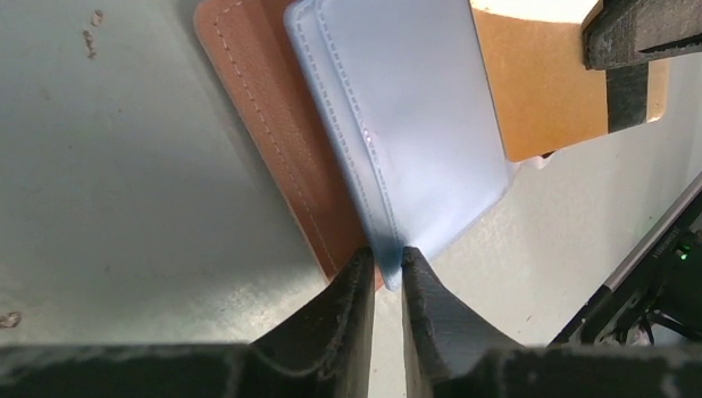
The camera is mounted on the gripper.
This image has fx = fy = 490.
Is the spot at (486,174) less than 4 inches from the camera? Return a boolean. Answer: false
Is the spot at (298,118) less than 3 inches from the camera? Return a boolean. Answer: false
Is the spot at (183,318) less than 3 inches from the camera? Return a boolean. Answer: false
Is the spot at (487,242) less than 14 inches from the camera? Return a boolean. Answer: true
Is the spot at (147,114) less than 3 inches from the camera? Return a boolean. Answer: false
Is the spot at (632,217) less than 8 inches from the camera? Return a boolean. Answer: false
